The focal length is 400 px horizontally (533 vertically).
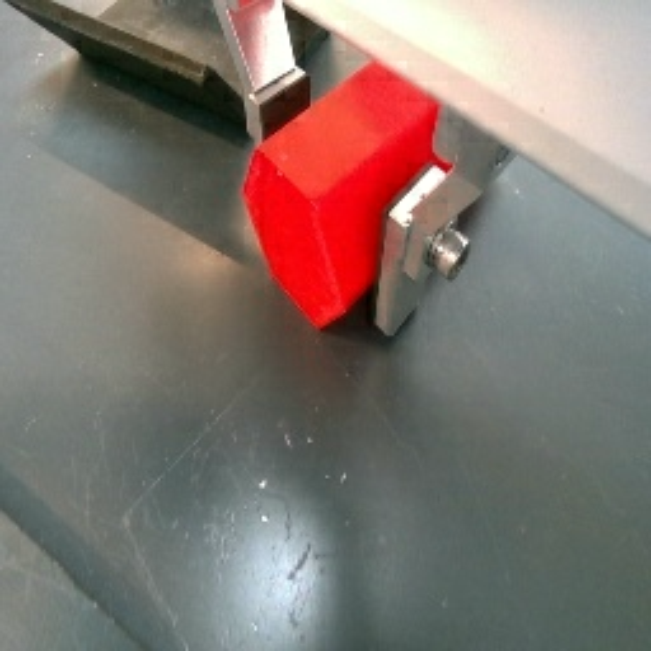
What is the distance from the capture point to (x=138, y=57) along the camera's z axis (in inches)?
6.23

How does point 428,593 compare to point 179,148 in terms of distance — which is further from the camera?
point 179,148

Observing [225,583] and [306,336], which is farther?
[306,336]

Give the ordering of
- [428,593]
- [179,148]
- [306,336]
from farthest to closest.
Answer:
[179,148], [306,336], [428,593]

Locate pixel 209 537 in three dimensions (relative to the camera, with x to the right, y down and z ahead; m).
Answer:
(-0.031, 0.046, 0.113)

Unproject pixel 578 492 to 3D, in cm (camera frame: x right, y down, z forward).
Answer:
(7.7, 3.7, 11.6)

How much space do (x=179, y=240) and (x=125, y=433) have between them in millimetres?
63

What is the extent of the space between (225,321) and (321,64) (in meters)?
0.130

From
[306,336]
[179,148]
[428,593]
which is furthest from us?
[179,148]

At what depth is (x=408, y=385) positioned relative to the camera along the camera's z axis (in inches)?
5.19

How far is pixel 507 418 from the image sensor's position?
0.126 metres

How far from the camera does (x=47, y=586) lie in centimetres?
9.5

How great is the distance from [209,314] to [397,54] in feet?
0.315

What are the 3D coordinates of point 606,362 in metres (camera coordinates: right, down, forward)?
(0.098, 0.009, 0.134)

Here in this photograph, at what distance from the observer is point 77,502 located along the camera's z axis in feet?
0.386

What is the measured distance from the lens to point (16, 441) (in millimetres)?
126

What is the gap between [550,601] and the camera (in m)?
0.104

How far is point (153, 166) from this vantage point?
18.0 cm

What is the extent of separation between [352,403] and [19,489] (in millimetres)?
104

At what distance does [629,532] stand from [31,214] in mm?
233

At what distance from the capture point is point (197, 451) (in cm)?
12.4

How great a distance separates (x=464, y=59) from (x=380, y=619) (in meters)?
0.099
